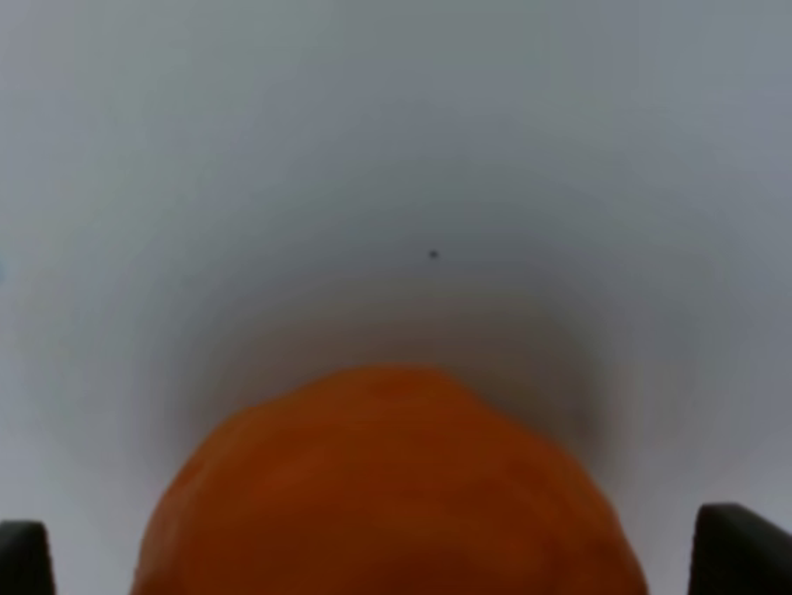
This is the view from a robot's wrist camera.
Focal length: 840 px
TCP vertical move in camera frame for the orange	Up
